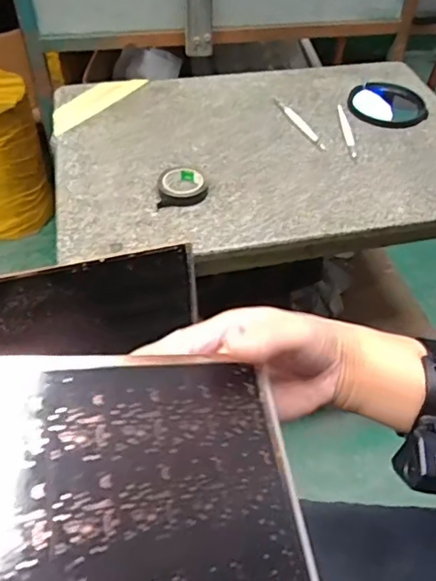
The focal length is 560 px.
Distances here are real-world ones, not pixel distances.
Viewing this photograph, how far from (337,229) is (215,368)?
39.6cm

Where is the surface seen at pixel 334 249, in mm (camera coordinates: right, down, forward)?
(147, -52, 694)

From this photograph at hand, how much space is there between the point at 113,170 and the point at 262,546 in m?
0.556

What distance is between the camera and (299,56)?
1.297 m

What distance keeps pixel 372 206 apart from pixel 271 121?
0.222 meters

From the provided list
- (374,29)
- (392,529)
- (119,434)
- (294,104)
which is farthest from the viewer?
(374,29)

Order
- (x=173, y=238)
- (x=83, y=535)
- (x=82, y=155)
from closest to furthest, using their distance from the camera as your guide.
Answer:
(x=83, y=535)
(x=173, y=238)
(x=82, y=155)

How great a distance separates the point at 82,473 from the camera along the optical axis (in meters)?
0.267

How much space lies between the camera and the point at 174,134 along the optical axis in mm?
793

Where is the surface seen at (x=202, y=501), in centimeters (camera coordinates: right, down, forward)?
(-0.7, 10.3, 28.4)

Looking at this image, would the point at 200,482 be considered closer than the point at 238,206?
Yes

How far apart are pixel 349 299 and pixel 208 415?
780mm

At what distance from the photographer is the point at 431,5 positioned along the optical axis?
163.7 cm

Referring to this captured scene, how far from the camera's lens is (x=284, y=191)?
0.716 metres

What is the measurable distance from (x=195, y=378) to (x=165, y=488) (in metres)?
0.060

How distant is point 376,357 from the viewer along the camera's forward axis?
380 millimetres

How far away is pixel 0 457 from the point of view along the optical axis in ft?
0.839

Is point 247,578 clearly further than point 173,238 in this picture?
No

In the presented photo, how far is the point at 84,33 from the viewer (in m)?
0.830

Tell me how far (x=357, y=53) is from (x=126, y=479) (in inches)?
43.16

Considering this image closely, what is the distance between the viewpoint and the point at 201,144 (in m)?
0.774

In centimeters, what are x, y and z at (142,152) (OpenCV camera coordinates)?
(-10.5, -19.2, 77.0)

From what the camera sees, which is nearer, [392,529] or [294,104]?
[392,529]
